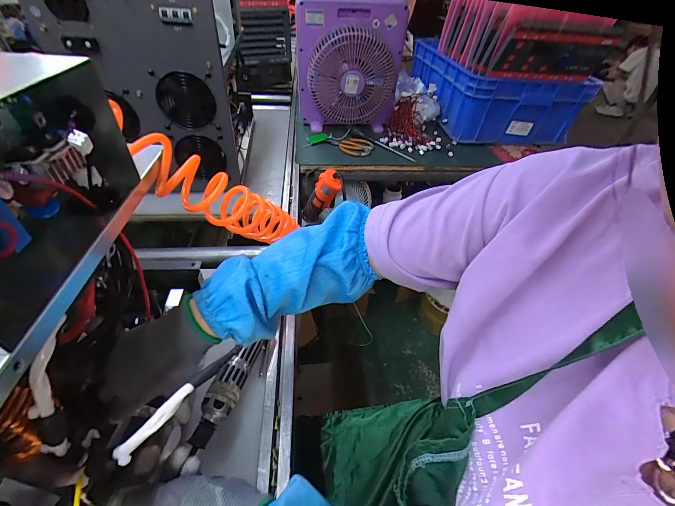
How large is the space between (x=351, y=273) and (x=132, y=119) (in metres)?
0.611

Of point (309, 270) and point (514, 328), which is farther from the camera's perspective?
point (309, 270)

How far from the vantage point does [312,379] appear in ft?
3.528

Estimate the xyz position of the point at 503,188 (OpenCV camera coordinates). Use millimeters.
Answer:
(127, -49, 237)

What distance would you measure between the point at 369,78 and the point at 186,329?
875mm

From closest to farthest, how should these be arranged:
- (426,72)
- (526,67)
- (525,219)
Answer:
(525,219), (526,67), (426,72)

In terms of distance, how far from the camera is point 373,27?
0.882m

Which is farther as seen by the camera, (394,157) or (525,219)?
(394,157)

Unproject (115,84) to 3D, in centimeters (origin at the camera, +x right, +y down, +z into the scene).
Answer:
(-42.3, -32.1, 58.9)

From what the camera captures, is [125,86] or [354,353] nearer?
[125,86]

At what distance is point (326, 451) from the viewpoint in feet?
1.665

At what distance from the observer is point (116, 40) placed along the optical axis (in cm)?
54.4

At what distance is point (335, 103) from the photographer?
3.099 ft

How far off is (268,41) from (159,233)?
2.779 ft

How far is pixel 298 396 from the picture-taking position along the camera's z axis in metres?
1.019

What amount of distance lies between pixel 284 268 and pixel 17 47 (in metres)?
0.627

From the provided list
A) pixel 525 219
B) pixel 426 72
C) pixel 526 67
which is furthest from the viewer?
pixel 426 72

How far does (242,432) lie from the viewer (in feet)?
1.397

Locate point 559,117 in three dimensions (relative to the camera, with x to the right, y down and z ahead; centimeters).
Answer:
(69.5, -42.5, 96.8)

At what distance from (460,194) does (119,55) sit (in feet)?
2.149

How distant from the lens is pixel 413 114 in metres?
1.049

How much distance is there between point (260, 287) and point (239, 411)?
227 millimetres

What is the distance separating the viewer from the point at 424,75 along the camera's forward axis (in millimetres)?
1192
